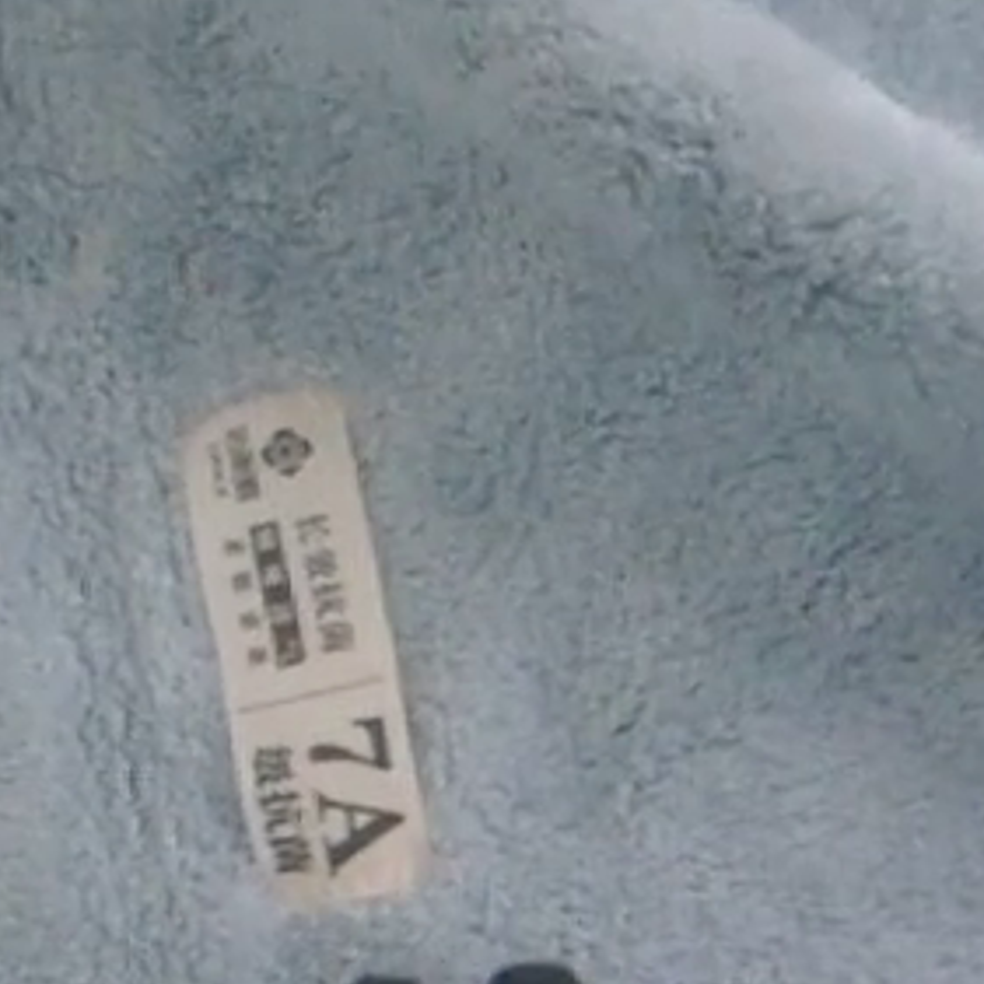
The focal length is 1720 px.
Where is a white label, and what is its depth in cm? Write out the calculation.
Position in the image: (271, 477)
Endpoints: (255, 399), (350, 898)
Size in pixels = √((350 − 255)² + (898 − 399)²) = 508 px
Physical size ≈ 5.9 cm
Distance = focal length × physical size ÷ size in pixels = 1720 × 5.9 ÷ 508 = 20.0 cm
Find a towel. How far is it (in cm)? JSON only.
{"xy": [957, 453], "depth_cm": 18.2}
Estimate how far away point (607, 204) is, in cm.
19.2
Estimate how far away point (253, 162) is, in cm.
20.3
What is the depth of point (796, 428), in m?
0.19
